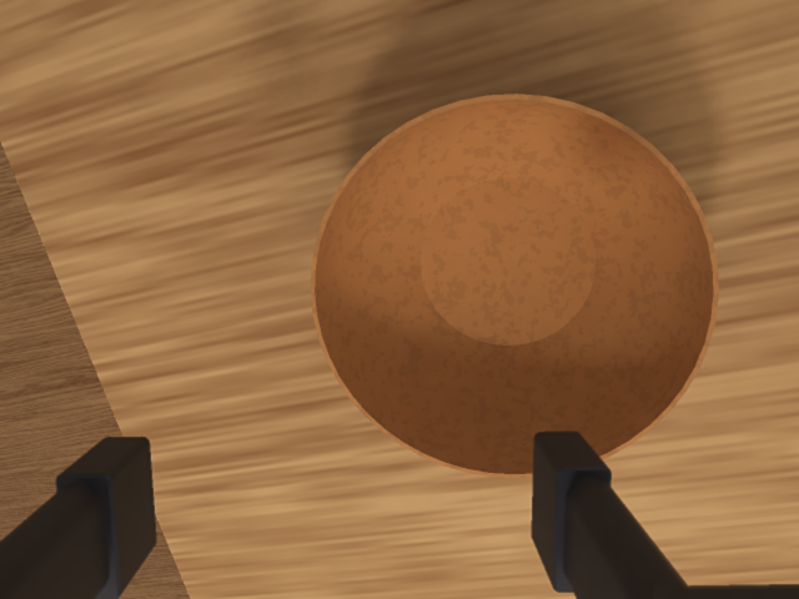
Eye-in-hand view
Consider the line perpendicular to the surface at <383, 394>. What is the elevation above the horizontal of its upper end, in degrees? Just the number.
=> 12
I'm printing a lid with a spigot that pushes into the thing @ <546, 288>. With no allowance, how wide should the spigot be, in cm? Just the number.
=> 11.1
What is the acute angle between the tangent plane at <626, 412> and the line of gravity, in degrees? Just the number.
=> 11
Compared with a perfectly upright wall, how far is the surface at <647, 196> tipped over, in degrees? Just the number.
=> 33
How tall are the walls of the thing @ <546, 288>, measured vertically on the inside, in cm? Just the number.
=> 4.4
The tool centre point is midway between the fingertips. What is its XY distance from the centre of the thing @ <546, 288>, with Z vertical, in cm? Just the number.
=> 3.5
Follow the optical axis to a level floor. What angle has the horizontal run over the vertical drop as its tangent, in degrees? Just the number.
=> 21
